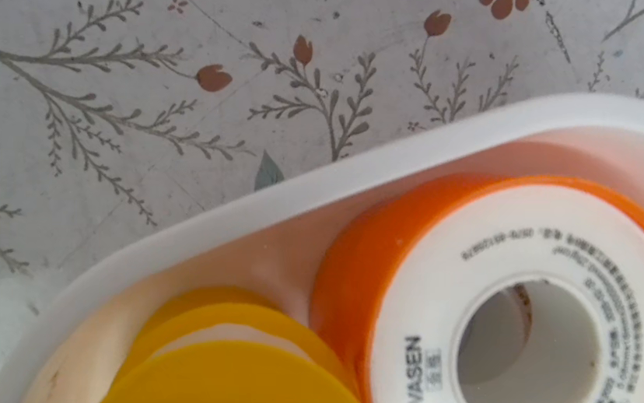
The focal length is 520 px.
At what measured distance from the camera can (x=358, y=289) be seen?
4.74 inches

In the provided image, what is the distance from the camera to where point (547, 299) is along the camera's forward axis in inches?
4.96

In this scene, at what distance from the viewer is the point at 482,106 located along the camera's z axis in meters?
0.167

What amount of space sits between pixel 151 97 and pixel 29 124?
3.5cm

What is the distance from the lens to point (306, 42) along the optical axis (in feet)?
0.508

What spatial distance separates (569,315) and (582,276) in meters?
0.010

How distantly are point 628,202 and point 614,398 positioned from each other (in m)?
0.038

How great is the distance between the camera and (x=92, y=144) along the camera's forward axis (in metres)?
0.143

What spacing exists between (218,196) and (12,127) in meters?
0.061

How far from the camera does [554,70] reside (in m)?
0.172

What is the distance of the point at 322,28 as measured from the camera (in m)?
0.156

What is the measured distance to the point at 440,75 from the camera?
16.4 cm

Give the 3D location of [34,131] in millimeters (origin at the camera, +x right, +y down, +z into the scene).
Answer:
(-83, -19, 139)

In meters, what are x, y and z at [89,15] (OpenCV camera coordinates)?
(-0.068, -0.050, 0.141)

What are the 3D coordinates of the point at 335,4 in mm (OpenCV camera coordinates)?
(3, -55, 156)

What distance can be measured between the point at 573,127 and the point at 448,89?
60 millimetres

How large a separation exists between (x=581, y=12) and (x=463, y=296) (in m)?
0.106

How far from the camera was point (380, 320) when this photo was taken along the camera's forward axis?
0.111 m
